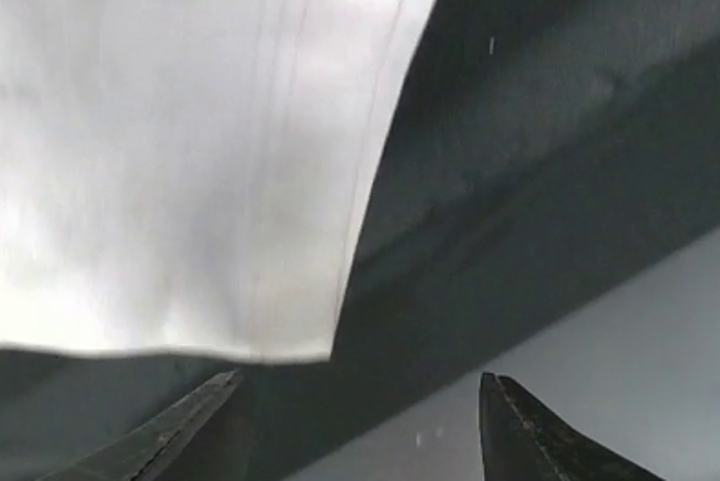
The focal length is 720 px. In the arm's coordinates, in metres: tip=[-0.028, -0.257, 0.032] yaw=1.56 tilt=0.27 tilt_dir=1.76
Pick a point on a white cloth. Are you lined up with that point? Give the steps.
White cloth: at (101, 85)
Where the gripper would land: (342, 314)
Gap right in the image ≈ -0.034 m
Gap up in the image ≈ 0.065 m
Image right, in the arm's axes = (cos(yaw), sin(yaw)) = (cos(1.56), sin(1.56)) = (0.011, 1.000)
Image up, in the arm's axes = (-sin(yaw), cos(yaw)) = (-1.000, 0.011)
Move = gap right × image right + gap up × image up = -0.034 × (0.011, 1.000) + 0.065 × (-1.000, 0.011) = (-0.065, -0.033) m
Goal = tip + move = (-0.028, -0.257) + (-0.065, -0.033) = (-0.093, -0.290) m
Distance to move = √((-0.065)² + (-0.033)²) = 0.073 m
Lined up (within 0.02 m)? 0.073 ≥ 0.02, so no
